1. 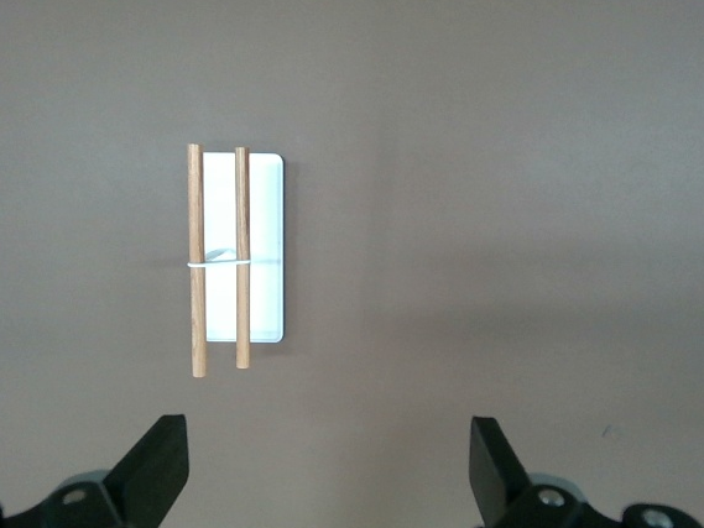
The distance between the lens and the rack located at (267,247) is 612mm.
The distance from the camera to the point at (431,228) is 620mm.
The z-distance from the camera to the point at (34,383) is 639mm.
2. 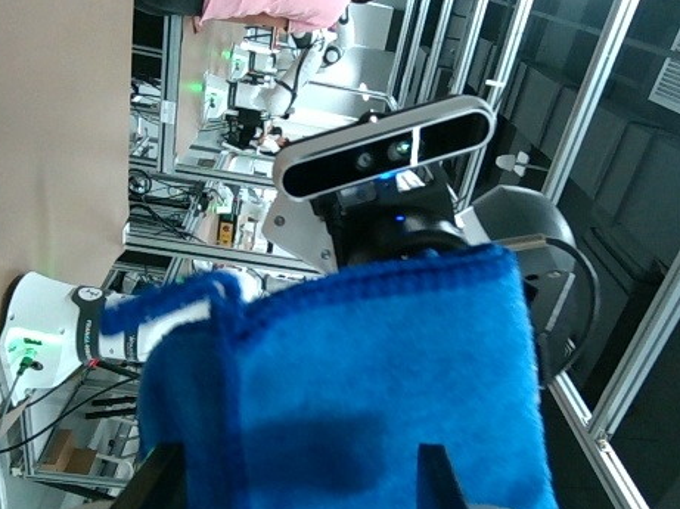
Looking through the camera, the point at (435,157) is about 259mm away.
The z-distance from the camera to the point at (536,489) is 175mm.
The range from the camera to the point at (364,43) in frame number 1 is 591mm.
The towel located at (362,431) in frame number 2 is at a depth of 165mm.
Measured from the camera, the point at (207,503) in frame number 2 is 162mm away.
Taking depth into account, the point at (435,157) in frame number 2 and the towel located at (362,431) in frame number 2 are 139mm apart.
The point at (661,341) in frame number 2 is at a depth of 1085mm.
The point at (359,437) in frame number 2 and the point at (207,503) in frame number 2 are 48mm apart.
